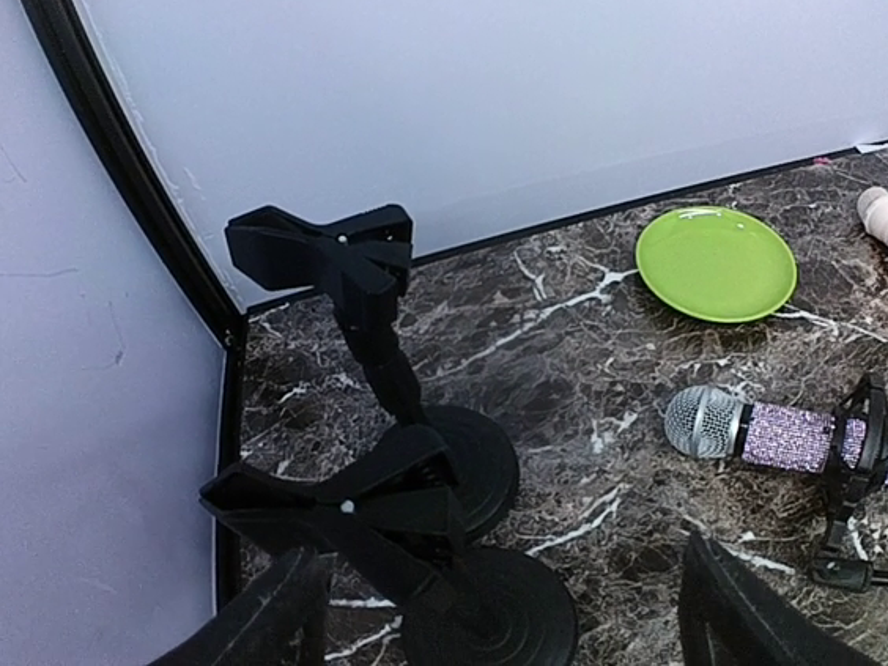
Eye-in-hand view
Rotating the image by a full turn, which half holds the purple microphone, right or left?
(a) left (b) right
(b) right
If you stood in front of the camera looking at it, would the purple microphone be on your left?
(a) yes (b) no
(a) yes
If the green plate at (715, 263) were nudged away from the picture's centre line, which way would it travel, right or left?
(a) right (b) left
(a) right
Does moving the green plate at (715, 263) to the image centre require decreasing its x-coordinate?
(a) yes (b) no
(a) yes
